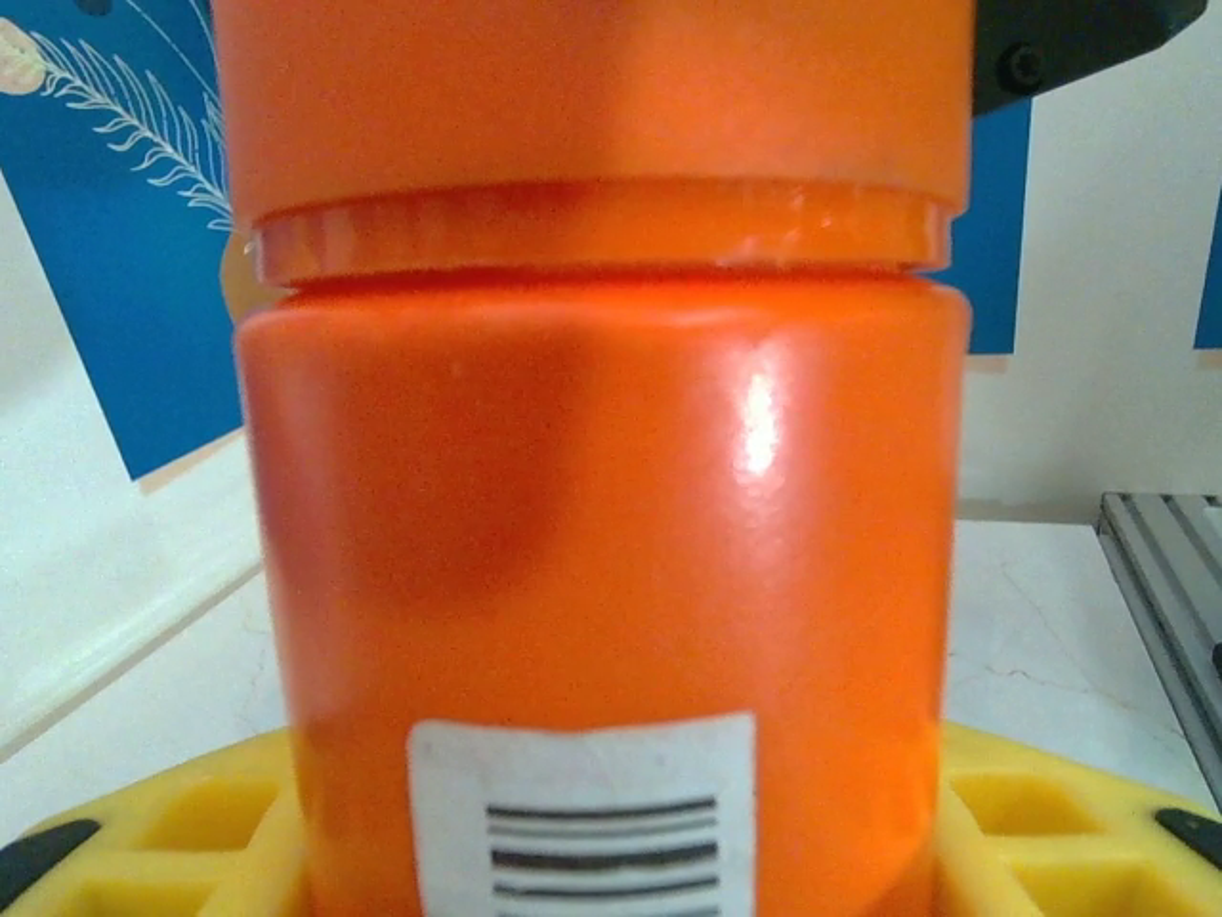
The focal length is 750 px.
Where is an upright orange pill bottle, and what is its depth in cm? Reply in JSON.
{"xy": [611, 574], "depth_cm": 4.7}
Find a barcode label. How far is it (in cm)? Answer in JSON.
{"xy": [583, 812], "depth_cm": 5.0}
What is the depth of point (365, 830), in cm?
5.5
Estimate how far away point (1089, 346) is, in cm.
58.9
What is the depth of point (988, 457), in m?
0.650
